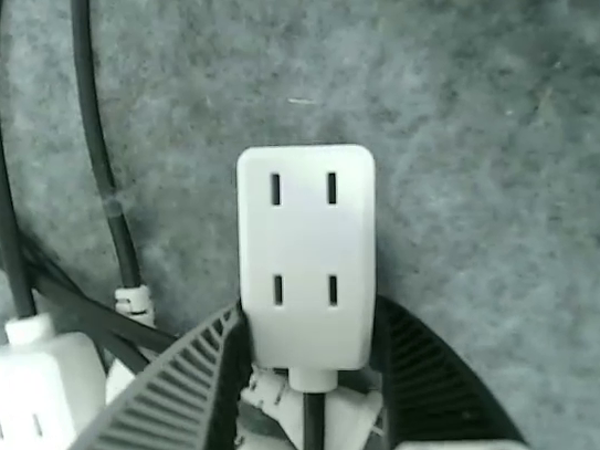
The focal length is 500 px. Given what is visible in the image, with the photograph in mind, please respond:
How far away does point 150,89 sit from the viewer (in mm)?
136

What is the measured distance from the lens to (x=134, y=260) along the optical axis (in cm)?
14.1

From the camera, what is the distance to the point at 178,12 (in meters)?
0.13

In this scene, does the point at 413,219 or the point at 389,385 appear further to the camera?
the point at 413,219

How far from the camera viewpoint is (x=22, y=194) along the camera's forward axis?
0.15 meters

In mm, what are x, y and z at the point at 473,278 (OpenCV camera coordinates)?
(42, 13, 120)

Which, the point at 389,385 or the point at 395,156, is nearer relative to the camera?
the point at 389,385

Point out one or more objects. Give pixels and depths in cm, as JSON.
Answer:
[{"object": "white outlet block", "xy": [305, 259], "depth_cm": 10.7}]

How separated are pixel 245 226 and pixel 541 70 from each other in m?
0.07

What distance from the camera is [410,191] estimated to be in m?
0.12

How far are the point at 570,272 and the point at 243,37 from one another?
3.86 inches

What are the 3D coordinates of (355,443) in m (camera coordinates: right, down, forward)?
(0.014, 0.054, 0.123)

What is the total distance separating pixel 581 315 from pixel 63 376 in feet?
0.43

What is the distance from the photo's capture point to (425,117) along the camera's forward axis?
11.9cm

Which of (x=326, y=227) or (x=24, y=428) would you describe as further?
(x=24, y=428)

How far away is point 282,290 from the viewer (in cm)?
11.0

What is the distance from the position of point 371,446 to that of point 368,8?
108 mm

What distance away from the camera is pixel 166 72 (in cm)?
13.4
